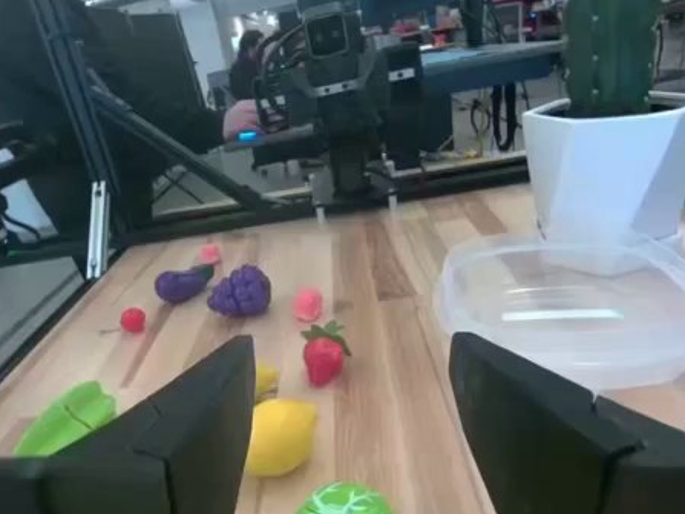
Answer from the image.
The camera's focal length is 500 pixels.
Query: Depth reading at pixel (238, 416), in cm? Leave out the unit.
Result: 8.6
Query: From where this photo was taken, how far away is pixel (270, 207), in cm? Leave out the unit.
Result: 74.8
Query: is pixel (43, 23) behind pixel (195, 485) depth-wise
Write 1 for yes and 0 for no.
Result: 1
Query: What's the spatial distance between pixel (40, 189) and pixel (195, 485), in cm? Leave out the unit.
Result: 91.6
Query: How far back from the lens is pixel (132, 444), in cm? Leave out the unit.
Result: 5.9
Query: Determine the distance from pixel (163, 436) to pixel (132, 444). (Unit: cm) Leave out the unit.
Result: 0.4
